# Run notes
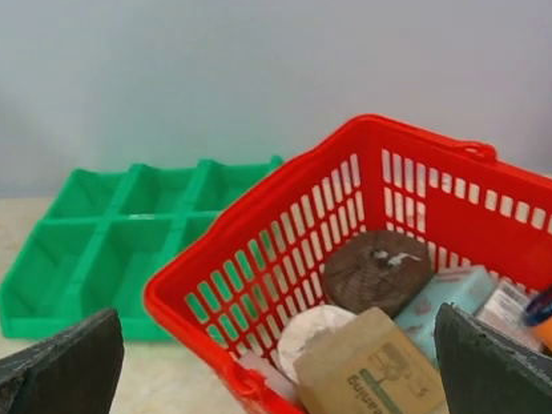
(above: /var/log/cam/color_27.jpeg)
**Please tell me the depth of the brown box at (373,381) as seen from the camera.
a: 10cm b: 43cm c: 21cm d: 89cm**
b

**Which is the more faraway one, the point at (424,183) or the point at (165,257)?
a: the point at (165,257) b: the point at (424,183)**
a

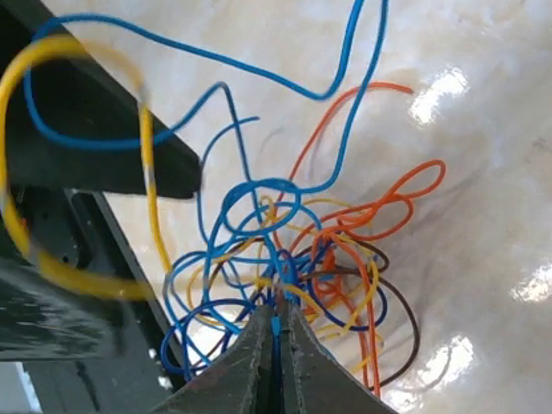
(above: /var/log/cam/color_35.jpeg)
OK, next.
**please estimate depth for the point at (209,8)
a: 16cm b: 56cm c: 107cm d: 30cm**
d

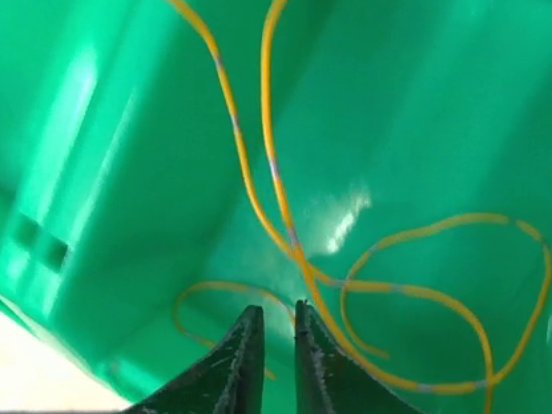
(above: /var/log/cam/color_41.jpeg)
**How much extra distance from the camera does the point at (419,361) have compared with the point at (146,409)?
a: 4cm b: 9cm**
b

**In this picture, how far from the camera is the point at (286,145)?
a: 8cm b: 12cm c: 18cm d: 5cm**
c

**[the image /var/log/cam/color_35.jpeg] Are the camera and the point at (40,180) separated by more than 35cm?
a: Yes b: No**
b

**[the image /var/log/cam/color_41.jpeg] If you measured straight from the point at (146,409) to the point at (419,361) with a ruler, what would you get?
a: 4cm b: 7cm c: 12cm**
c

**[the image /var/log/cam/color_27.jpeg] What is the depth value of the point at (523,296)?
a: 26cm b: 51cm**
b

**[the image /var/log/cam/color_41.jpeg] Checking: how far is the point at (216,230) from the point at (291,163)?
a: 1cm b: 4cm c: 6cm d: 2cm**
b

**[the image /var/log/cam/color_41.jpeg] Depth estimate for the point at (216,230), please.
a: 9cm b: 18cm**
b

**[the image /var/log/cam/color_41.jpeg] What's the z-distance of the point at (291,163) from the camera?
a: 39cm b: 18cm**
b

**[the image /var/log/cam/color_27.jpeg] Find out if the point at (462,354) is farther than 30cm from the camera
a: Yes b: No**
b

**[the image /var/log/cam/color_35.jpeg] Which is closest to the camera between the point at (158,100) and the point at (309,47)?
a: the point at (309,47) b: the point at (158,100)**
a

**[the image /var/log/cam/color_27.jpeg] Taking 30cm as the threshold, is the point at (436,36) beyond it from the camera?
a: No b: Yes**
b

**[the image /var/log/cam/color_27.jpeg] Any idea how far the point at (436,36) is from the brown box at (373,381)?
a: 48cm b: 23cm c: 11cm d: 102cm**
a

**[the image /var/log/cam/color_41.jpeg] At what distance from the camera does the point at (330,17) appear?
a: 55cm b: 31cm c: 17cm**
c

